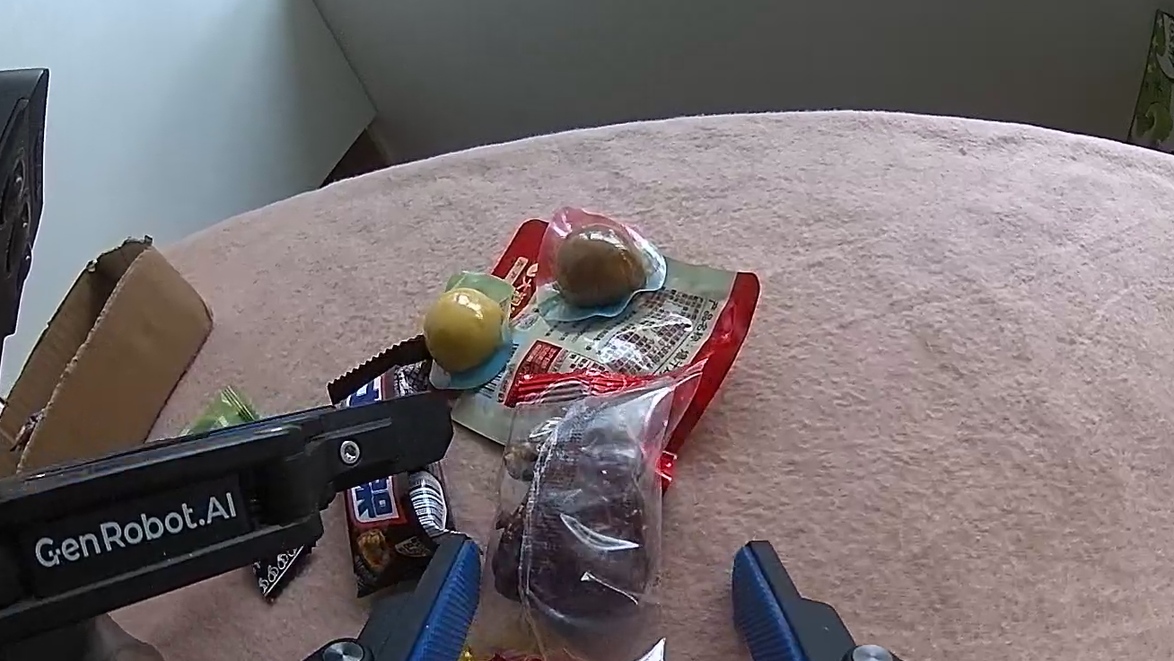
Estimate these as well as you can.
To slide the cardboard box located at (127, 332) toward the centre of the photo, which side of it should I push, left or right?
left
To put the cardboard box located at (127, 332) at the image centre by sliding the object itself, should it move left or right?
right
